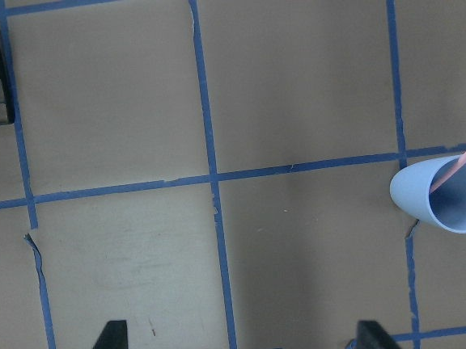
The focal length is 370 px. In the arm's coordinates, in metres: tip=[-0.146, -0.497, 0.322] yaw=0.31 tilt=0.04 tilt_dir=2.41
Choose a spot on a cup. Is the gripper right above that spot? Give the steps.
Cup: pixel (434, 195)
Spot straight below the gripper: (225, 222)
Gap right in the image ≈ 0.264 m
Gap up in the image ≈ 0.035 m
Image right, in the arm's axes = (cos(yaw), sin(yaw)) = (cos(0.31), sin(0.31)) = (0.952, 0.305)
Image up, in the arm's axes = (-sin(yaw), cos(yaw)) = (-0.305, 0.952)
Move = gap right × image right + gap up × image up = 0.264 × (0.952, 0.305) + 0.035 × (-0.305, 0.952) = (0.241, 0.114) m
Goal = tip + move = (-0.146, -0.497) + (0.241, 0.114) = (0.095, -0.383) m
Distance to move = √(0.241² + 0.114²) = 0.267 m
Lined up (within 0.02 m)? 0.267 ≥ 0.02, so no
